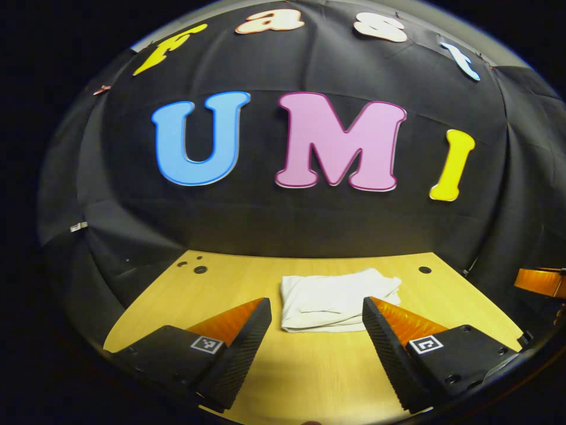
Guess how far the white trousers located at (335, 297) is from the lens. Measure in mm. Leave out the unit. 478
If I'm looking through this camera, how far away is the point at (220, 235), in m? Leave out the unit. 0.677
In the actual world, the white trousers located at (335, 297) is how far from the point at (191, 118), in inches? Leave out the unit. 28.8
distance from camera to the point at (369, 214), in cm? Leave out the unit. 56.1
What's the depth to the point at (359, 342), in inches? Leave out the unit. 12.1
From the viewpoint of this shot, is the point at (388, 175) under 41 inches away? Yes.
